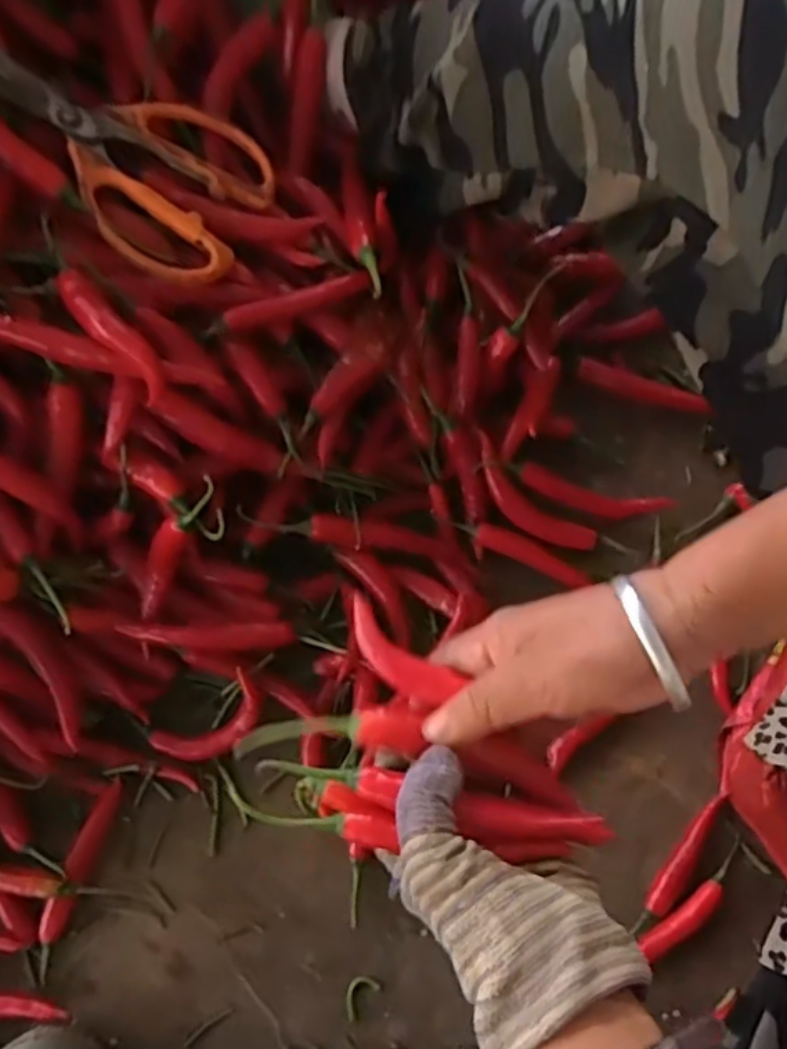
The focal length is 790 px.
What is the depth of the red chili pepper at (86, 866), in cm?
49.2
